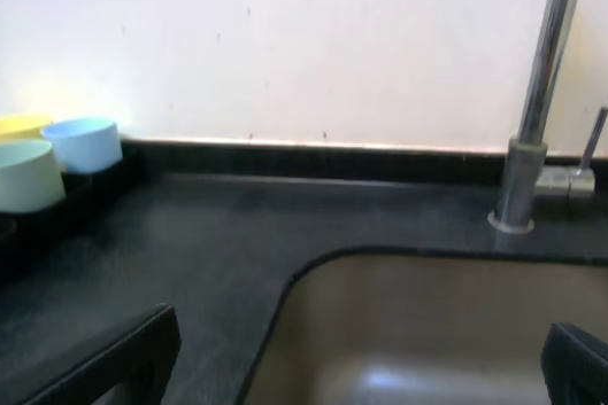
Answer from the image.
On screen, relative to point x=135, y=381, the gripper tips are higher.
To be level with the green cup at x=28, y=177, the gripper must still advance 26 centimeters.
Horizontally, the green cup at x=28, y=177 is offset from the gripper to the left.
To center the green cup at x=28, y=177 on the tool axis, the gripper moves 34 centimeters to the left and 8 centimeters down.
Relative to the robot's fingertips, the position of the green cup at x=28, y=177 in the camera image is higher.
